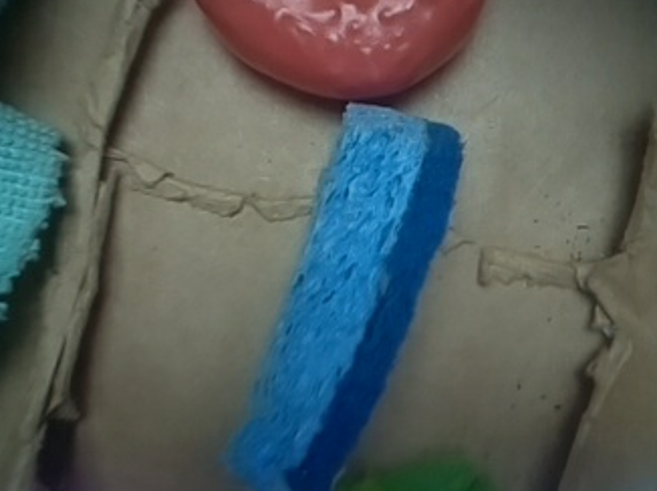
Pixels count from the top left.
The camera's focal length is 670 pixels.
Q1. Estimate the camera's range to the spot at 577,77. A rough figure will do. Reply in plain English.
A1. The spot at 577,77 lies at roughly 4in from the camera.

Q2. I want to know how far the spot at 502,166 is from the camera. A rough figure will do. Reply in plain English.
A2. Along the camera's viewing axis, the spot at 502,166 is 4in out.

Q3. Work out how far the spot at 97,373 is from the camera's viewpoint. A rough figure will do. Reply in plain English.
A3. In camera coordinates, the spot at 97,373 has a depth of 4in.

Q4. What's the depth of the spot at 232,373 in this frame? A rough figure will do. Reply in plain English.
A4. The z-distance from the camera to the spot at 232,373 is 4in.

